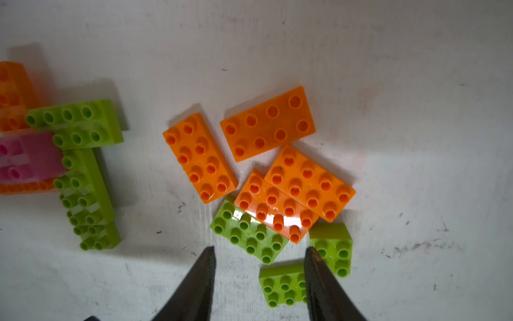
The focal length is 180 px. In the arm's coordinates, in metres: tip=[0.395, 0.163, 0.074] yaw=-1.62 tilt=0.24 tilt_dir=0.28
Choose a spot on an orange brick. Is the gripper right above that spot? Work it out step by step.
Orange brick: at (268, 204)
Where the gripper would land: (264, 208)
Error right in the image ≈ 0.003 m
Error up in the image ≈ 0.002 m
Image right, in the arm's axes = (cos(yaw), sin(yaw)) = (cos(-1.62), sin(-1.62)) = (-0.049, -0.999)
Image up, in the arm's axes = (-sin(yaw), cos(yaw)) = (0.999, -0.049)
Move = error right * image right + error up * image up = 0.003 * (-0.049, -0.999) + 0.002 * (0.999, -0.049) = (0.002, -0.003) m
New position = tip + move = (0.395, 0.163) + (0.002, -0.003) = (0.397, 0.160) m
Length of the move = sqrt(0.002^2 + (-0.003)^2) = 0.004 m
Lined up (within 0.02 m)? 0.004 < 0.02, so yes
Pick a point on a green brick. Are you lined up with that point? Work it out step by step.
Green brick: at (234, 224)
Where the gripper would land: (264, 208)
Error right in the image ≈ -0.026 m
Error up in the image ≈ -0.018 m
Image right, in the arm's axes = (cos(yaw), sin(yaw)) = (cos(-1.62), sin(-1.62)) = (-0.049, -0.999)
Image up, in the arm's axes = (-sin(yaw), cos(yaw)) = (0.999, -0.049)
Move = error right * image right + error up * image up = -0.026 * (-0.049, -0.999) + (-0.018) * (0.999, -0.049) = (-0.017, 0.027) m
New position = tip + move = (0.395, 0.163) + (-0.017, 0.027) = (0.378, 0.190) m
Length of the move = sqrt((-0.017)^2 + 0.027^2) = 0.032 m
Lined up (within 0.02 m)? 0.032 >= 0.02, so no
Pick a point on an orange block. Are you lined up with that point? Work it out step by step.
Orange block: at (273, 124)
Where the gripper would land: (264, 208)
Error right in the image ≈ 0.006 m
Error up in the image ≈ 0.063 m
Image right, in the arm's axes = (cos(yaw), sin(yaw)) = (cos(-1.62), sin(-1.62)) = (-0.049, -0.999)
Image up, in the arm's axes = (-sin(yaw), cos(yaw)) = (0.999, -0.049)
Move = error right * image right + error up * image up = 0.006 * (-0.049, -0.999) + 0.063 * (0.999, -0.049) = (0.063, -0.009) m
New position = tip + move = (0.395, 0.163) + (0.063, -0.009) = (0.458, 0.154) m
Length of the move = sqrt(0.063^2 + (-0.009)^2) = 0.064 m
Lined up (within 0.02 m)? 0.064 >= 0.02, so no
